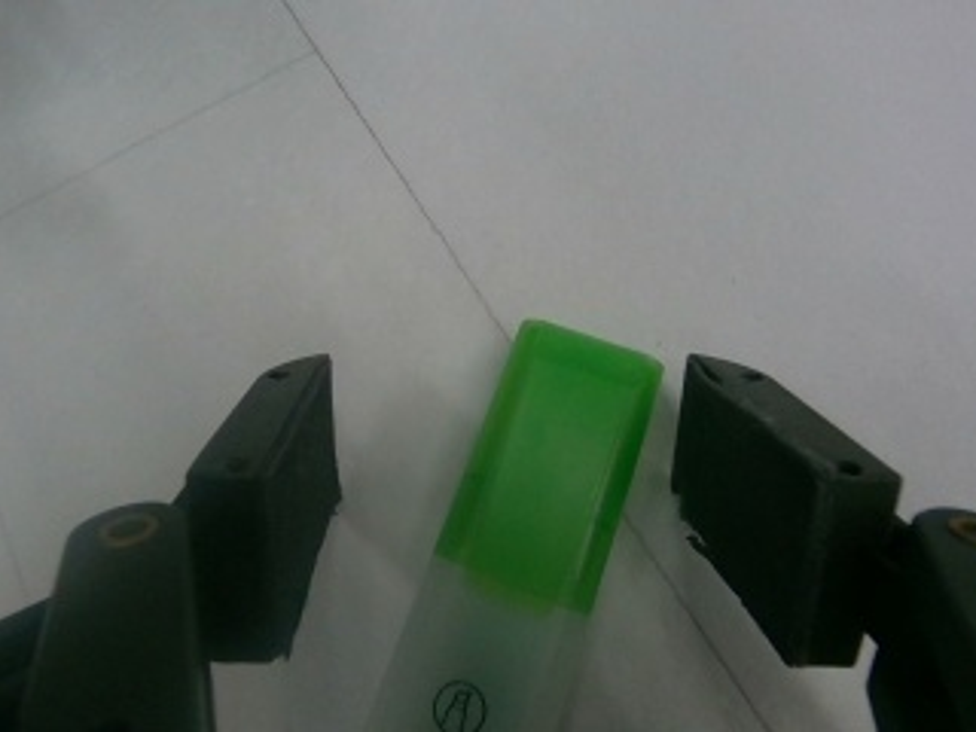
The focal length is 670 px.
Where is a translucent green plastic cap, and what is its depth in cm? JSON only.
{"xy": [532, 526], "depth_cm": 9.1}
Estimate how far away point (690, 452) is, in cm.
8.8
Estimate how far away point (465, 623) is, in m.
0.088
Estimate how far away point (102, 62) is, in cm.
14.1
